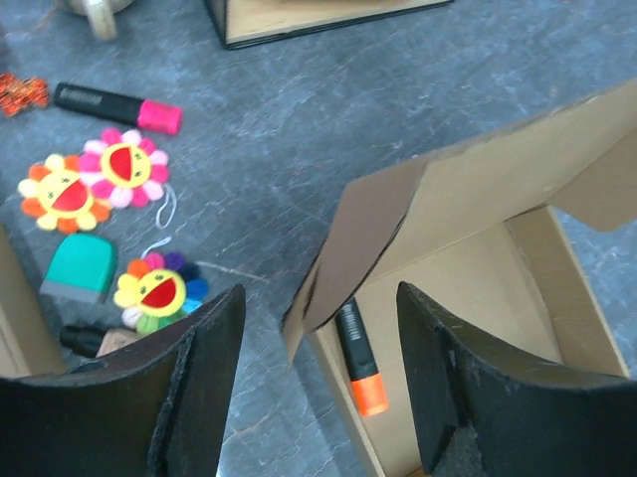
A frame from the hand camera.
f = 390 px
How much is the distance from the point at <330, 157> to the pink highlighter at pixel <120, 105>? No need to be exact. Around 8 inches
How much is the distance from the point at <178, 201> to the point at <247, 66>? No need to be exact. Around 6 inches
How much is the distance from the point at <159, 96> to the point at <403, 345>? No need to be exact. Around 14 inches
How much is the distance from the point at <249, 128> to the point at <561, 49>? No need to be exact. Around 17 inches
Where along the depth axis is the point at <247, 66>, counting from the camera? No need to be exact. Around 16 inches
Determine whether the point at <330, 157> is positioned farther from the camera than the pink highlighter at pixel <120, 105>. Yes
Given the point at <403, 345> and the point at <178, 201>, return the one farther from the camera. The point at <178, 201>
